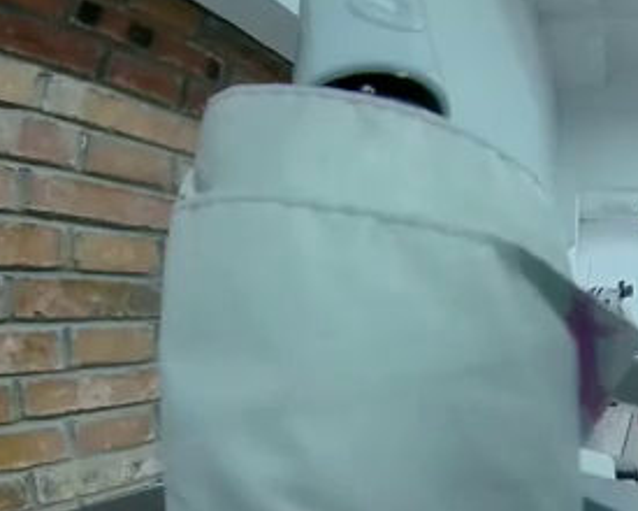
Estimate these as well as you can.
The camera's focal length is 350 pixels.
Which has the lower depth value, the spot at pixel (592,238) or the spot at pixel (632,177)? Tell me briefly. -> The spot at pixel (632,177).
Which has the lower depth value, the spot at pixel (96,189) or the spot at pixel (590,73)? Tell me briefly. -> The spot at pixel (96,189).
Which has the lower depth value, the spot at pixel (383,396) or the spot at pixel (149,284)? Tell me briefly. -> The spot at pixel (383,396).
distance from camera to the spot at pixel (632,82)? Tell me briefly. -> Close to 2.36 m.
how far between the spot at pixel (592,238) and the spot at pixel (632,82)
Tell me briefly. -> Straight line: 2.89 m.
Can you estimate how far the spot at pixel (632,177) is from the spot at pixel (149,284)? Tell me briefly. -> Around 3.73 m, point to point.
